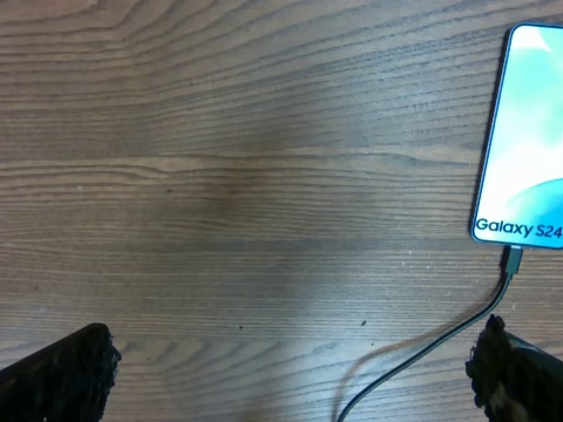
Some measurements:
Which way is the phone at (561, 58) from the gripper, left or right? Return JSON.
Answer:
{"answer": "right"}
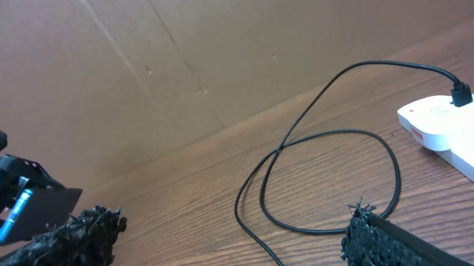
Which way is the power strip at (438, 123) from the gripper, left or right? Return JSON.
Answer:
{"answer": "right"}
